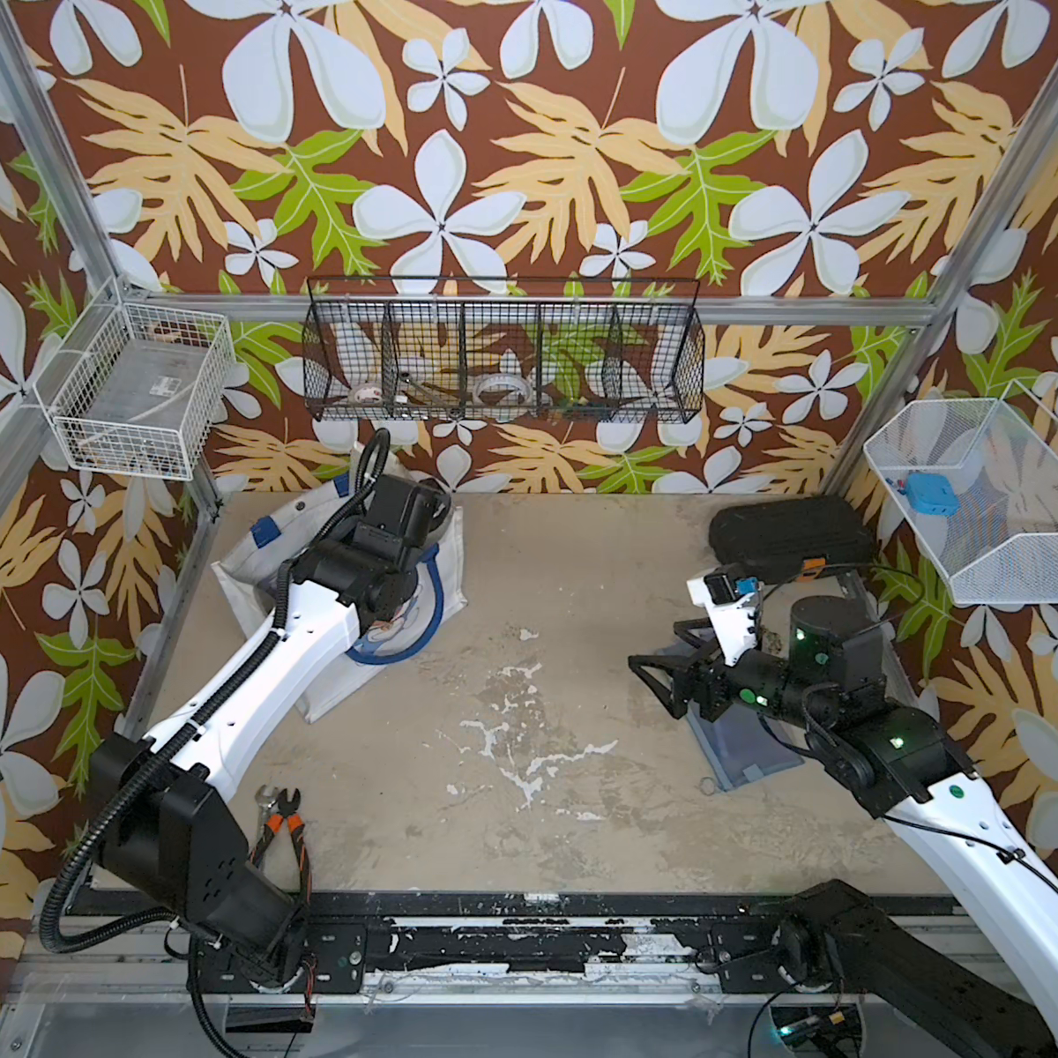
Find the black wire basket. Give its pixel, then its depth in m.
(391, 347), 0.986 m
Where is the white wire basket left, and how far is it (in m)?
(142, 382), 0.881 m
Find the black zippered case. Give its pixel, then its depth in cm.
(842, 541), 110.4 cm
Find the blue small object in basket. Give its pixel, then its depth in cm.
(927, 493), 87.3 cm
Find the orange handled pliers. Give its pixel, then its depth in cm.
(286, 803), 87.2 cm
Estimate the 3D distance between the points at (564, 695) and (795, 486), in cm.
66.7
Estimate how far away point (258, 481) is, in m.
1.248
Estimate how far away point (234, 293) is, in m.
0.948
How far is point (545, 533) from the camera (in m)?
1.182
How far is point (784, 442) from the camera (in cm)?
117.3
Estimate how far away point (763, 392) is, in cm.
109.0
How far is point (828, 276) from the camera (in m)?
0.934
